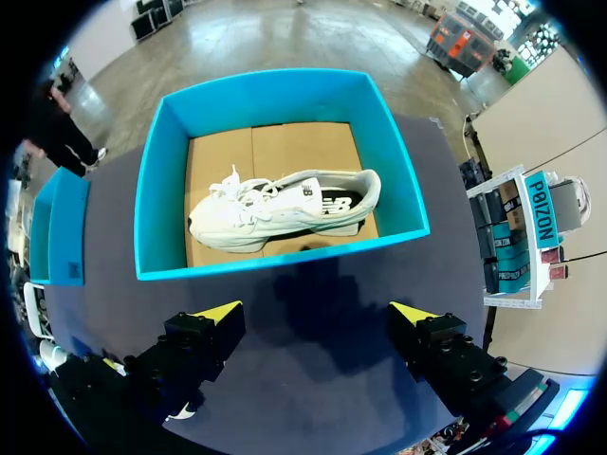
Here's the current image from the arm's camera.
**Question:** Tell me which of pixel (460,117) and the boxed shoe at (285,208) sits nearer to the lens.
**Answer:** boxed shoe at (285,208)

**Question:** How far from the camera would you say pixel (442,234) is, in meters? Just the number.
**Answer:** 0.391

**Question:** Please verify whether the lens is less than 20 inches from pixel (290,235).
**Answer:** Yes

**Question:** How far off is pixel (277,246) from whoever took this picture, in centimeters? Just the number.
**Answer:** 33.3

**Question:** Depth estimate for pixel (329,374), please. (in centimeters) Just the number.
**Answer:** 30.5

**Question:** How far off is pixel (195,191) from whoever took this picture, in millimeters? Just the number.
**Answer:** 320

